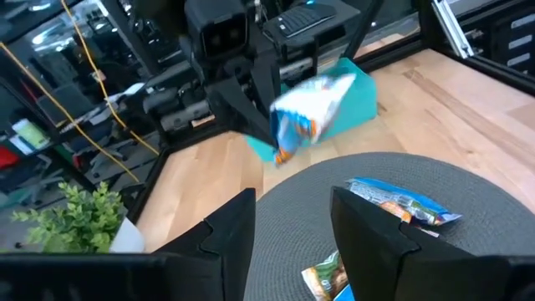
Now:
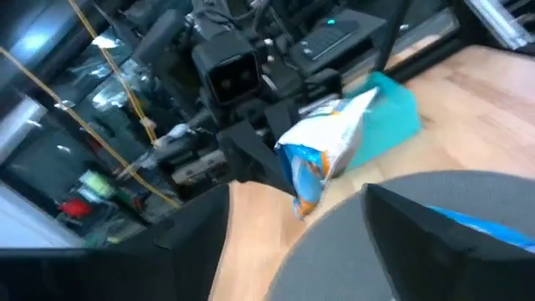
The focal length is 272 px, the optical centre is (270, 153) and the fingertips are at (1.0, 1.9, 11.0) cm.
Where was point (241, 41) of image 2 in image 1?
[233, 0]
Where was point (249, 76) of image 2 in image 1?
[238, 34]
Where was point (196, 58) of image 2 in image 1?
[189, 12]
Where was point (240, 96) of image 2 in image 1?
[227, 52]
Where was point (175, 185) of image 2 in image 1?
[163, 132]
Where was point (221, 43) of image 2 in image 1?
[214, 1]
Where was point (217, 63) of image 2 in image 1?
[211, 20]
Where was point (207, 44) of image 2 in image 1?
[201, 1]
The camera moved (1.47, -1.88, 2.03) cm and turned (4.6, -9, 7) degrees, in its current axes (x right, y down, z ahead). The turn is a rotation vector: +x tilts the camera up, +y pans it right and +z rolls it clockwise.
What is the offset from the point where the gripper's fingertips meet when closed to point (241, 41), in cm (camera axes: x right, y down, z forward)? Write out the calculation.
Match in image 1: (233, 0)
Lens distortion: small
Without the rotation = (233, 0) rotated by (-4.6, 9, -7) degrees = (260, 32)
Parallax in x = 260 - 241 = 19 px
Pixels from centre = 260 - 270 = -10 px
Depth = (focal length × move right - pixels from centre × move ahead) / parallax = (272 × 1.47 - (-10) × 2.03) / 19 = (399.84 - (-20.3)) / 19 = 420.14 / 19 = 22.1 cm
Right of the camera = (x - centre x) × depth / focal length = (241 - 270) × 22.1 / 272 = -2.4 cm
Down from the camera = (y - centre y) × depth / focal length = (41 - 153) × 22.1 / 272 = -9.1 cm
From the fingertips = (right, down, depth) - fingertips = (-2.4, -9.1, 22.1) - (1.0, 1.9, 11.0) = (-3.4, -11.0, 11.1) cm
Between the fingers? no
